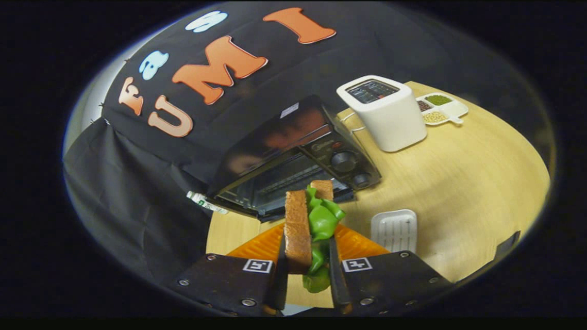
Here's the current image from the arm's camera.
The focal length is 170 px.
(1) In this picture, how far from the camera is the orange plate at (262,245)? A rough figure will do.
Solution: 10 cm
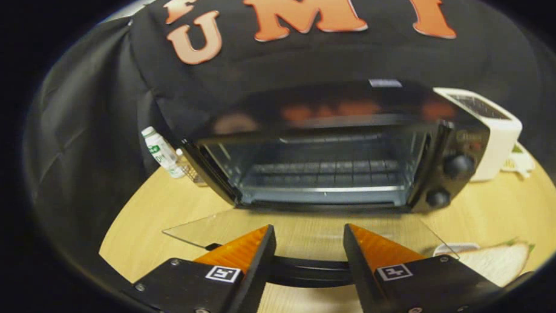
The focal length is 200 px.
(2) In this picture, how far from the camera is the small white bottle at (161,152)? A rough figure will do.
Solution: 48 cm
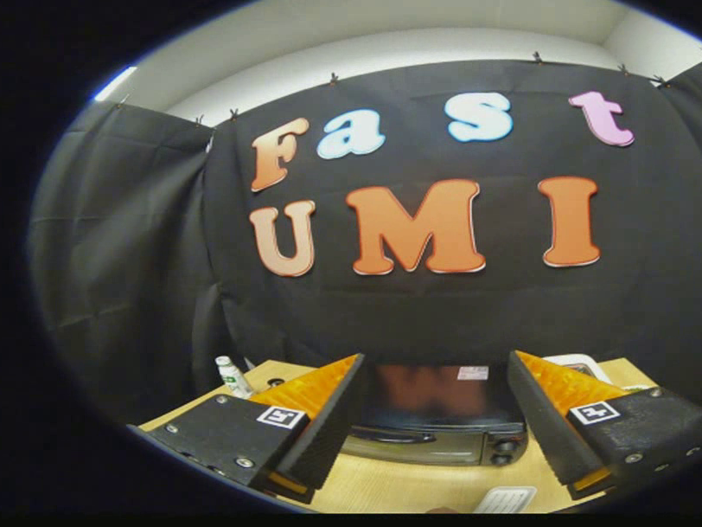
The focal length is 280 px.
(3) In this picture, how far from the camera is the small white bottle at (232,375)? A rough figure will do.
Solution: 59 cm
